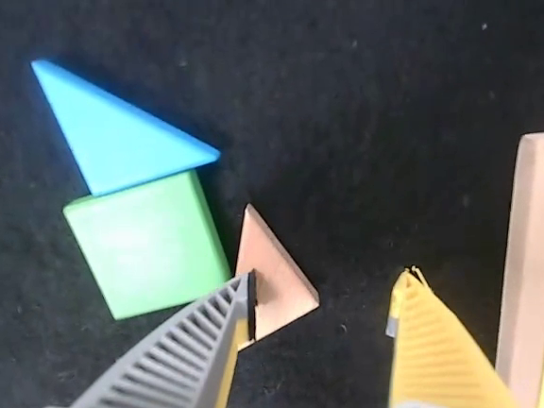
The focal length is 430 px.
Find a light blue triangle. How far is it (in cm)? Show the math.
Location: (113, 137)
Opposite edges: (87, 182), (128, 103)
Size in the image = sqrt((128 - 87)^2 + (182 - 103)^2) = 89 px
Actual size ≈ 2.2 cm
Depth = focal length * actual size / size in the image = 430 * 2.2 / 89 = 10.6 cm
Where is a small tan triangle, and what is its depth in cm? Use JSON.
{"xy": [275, 280], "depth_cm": 12.2}
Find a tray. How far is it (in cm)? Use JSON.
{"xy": [530, 282], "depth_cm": 11.9}
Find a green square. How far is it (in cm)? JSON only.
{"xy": [142, 243], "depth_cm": 11.2}
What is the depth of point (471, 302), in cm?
12.7
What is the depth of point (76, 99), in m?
0.10
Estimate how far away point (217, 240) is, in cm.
11.4
